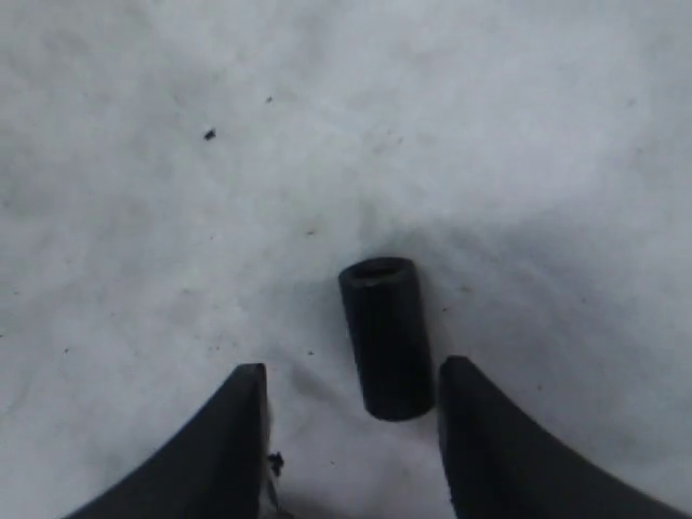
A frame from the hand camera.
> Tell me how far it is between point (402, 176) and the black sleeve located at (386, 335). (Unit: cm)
4
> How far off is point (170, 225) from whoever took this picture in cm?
14
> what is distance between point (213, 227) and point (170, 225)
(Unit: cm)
1
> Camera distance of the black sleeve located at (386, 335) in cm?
12
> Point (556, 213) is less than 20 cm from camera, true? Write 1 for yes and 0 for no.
1
